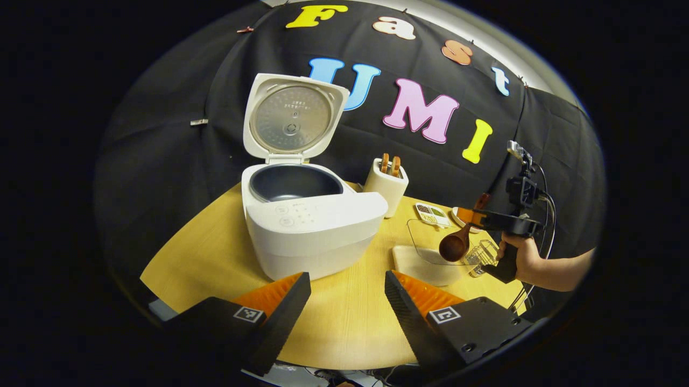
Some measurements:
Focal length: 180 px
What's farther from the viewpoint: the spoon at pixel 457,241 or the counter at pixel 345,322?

the spoon

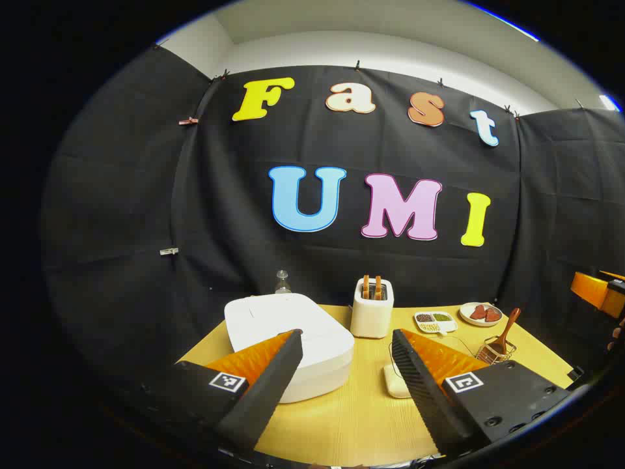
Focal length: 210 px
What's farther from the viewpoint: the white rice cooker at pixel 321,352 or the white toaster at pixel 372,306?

the white toaster

